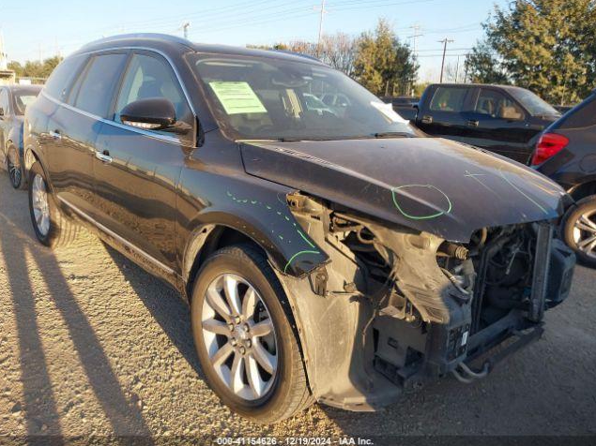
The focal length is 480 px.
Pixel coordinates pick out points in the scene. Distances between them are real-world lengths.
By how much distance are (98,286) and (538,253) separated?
3312mm

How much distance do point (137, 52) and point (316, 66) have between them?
1.33 meters

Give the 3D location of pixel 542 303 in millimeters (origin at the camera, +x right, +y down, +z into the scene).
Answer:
(1346, 441, 2626)

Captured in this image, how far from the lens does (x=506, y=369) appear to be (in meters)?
2.94

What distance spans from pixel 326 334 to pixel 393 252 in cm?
46

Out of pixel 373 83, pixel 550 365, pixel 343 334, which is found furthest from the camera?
pixel 373 83

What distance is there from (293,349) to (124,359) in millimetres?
1387

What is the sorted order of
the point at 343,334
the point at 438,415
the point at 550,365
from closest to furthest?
1. the point at 343,334
2. the point at 438,415
3. the point at 550,365

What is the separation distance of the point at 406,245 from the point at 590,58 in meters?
23.7

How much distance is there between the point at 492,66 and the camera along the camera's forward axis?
23537 mm

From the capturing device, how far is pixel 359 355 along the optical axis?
2.17 m

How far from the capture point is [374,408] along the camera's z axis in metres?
2.09

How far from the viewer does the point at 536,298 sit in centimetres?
261

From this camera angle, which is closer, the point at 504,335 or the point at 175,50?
the point at 504,335

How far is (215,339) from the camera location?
2586 millimetres

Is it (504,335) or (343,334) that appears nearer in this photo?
(343,334)

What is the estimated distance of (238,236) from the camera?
8.22 feet

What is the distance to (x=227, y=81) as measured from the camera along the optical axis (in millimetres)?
2918

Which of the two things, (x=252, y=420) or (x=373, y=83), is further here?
(x=373, y=83)

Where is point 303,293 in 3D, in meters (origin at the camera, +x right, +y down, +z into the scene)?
(0.02, 0.30, 2.04)

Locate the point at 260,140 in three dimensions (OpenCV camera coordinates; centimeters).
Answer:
(-21, -45, 261)

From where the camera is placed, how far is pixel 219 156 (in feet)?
8.24

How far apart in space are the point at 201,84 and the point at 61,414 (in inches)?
76.0
